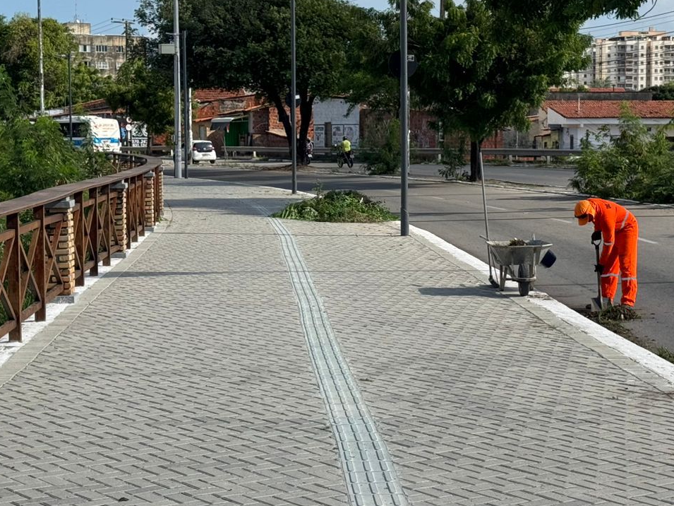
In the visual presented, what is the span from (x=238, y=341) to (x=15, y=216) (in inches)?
81.9

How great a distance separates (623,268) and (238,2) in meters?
50.8

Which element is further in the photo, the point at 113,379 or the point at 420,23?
the point at 420,23

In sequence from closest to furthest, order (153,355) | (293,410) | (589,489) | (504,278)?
(589,489) < (293,410) < (153,355) < (504,278)

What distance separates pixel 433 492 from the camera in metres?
5.93

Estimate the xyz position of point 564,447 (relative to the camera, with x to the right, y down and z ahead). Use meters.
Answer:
(1.26, 1.08, 6.78)

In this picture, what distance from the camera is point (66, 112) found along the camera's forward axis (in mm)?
66795

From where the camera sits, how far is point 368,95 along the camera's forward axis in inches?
1843

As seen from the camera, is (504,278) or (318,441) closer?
(318,441)

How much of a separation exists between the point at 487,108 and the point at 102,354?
27694 millimetres

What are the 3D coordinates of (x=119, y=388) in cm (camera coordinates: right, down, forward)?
(-149, 93, 854)

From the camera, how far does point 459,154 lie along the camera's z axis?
144 feet

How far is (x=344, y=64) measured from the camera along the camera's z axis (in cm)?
5404

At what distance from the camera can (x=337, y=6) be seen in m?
62.4

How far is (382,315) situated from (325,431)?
4.79 metres

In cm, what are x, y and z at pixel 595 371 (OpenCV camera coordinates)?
(192, 88, 909)

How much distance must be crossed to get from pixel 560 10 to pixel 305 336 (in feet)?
60.4

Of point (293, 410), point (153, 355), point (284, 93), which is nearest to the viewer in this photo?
point (293, 410)

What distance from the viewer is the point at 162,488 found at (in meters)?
6.02

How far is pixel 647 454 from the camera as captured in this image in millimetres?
6620

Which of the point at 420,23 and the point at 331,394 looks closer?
the point at 331,394

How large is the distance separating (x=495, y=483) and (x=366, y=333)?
190 inches

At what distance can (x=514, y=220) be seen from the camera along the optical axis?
24.9 meters
